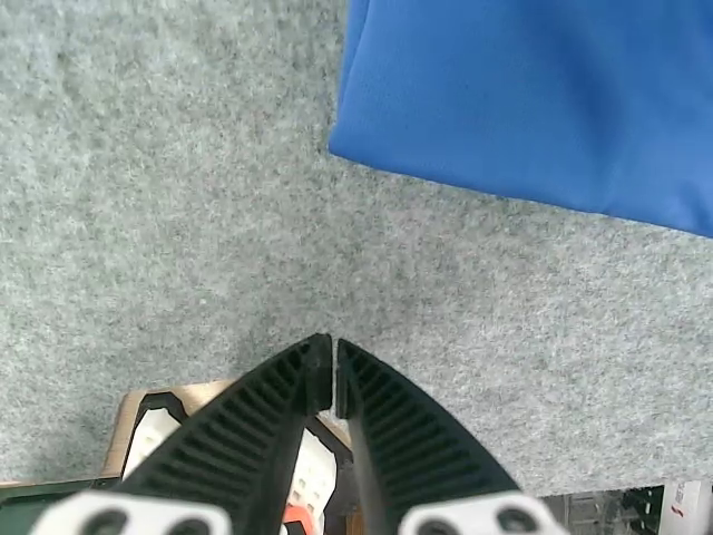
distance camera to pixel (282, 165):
0.20 m
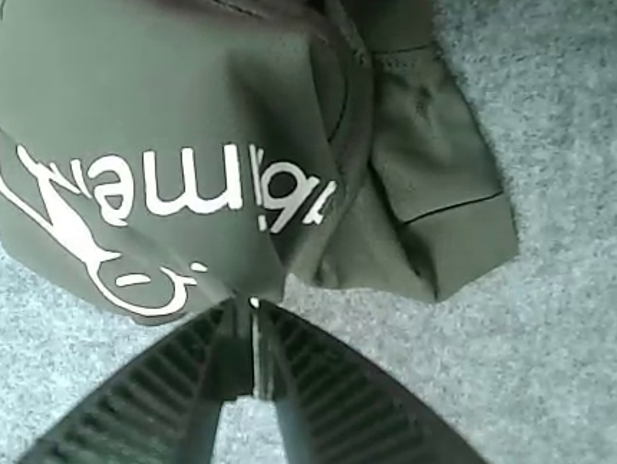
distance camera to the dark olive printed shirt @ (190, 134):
0.13 m
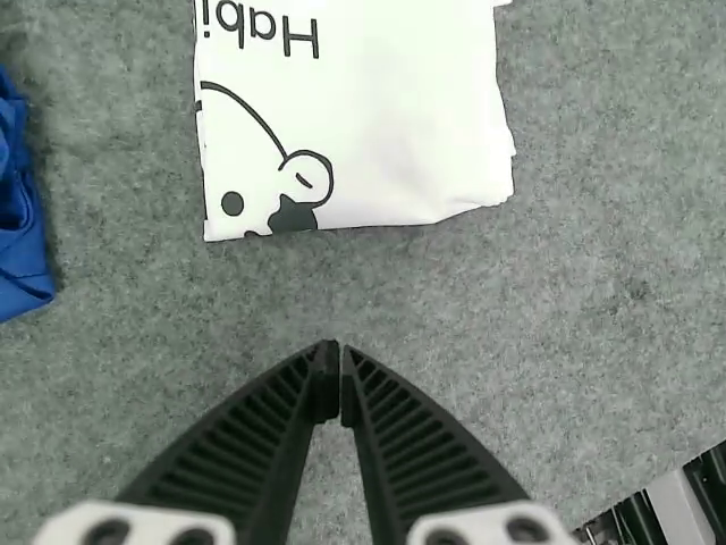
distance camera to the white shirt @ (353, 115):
0.24 m
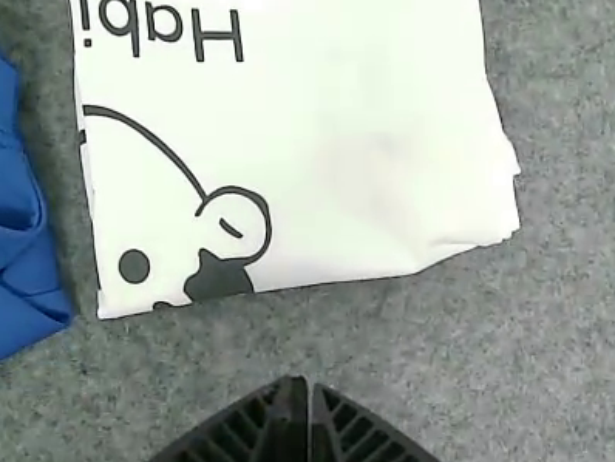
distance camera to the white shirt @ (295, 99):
0.25 m
